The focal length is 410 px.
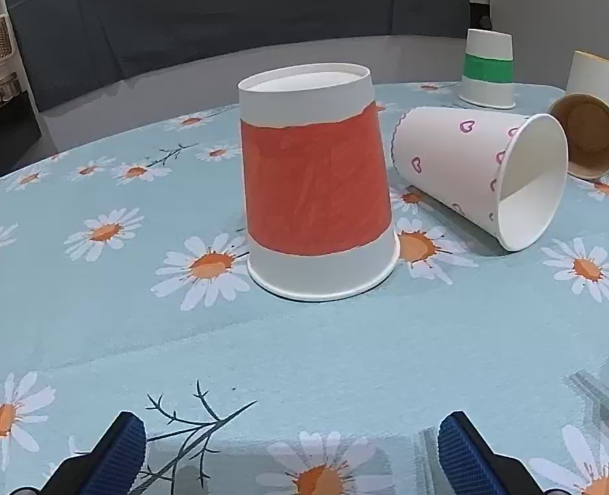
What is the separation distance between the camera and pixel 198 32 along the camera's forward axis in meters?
0.837

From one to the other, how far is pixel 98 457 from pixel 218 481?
5.1 centimetres

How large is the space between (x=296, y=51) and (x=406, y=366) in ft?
3.096

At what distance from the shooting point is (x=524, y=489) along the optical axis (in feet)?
0.217

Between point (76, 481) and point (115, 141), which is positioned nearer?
point (76, 481)

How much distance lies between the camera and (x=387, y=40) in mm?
953

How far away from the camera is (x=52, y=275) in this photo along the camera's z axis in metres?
0.219

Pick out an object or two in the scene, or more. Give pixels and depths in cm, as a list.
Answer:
- white heart-print cup (485,175): 17.6 cm
- orange-banded paper cup (316,188): 15.3 cm

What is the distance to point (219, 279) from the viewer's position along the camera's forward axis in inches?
7.82

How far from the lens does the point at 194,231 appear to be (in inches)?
9.39

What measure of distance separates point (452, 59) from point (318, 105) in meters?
1.094

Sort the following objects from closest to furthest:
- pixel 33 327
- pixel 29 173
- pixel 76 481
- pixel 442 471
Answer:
1. pixel 76 481
2. pixel 442 471
3. pixel 33 327
4. pixel 29 173

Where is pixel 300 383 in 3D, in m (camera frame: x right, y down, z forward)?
(-0.001, 0.050, 0.144)

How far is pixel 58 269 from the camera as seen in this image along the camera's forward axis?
0.222 meters

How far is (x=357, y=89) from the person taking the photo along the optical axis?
0.142 metres

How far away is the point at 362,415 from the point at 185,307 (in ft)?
0.323

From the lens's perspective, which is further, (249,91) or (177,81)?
(177,81)

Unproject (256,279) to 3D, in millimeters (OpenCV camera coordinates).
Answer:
(-23, 15, 191)
